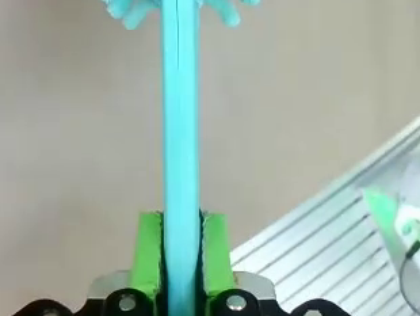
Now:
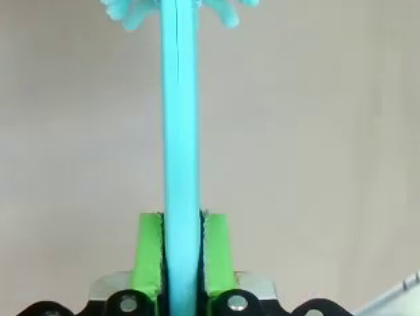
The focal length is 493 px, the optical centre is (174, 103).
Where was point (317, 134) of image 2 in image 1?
out of view
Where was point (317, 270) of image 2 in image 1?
[354, 102]
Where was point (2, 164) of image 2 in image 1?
[52, 55]
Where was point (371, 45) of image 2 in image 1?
out of view
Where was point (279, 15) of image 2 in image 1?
out of view
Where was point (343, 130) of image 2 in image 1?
out of view
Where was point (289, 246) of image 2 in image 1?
[324, 82]
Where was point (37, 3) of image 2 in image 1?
out of view
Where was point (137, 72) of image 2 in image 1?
out of view
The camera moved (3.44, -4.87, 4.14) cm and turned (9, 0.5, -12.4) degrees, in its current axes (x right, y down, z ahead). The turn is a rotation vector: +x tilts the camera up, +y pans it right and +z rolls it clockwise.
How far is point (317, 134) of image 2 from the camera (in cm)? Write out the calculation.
Same point in image 1: out of view, so can't triangulate
Depth ≈ 49.1 cm
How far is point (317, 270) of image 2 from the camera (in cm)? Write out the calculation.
Same point in image 1: (354, 102)
Lens distortion: too large to triangulate
Depth ≈ 46.8 cm
